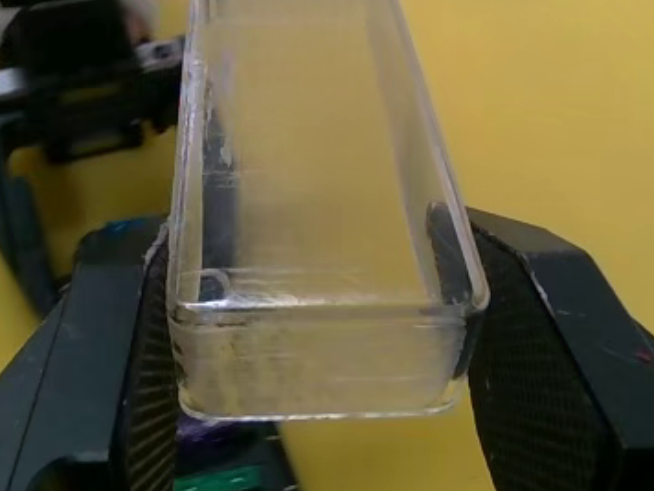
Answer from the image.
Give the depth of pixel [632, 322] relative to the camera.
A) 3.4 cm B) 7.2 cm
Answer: B)
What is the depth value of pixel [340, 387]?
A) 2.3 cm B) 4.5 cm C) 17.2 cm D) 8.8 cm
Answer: D)
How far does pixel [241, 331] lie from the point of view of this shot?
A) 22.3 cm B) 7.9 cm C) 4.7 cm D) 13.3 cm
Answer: B)
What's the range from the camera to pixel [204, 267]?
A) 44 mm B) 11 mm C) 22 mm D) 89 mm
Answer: D)
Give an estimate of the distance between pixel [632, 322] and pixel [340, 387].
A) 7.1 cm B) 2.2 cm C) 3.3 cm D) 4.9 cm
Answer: C)
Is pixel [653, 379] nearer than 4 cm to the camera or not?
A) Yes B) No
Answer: B)
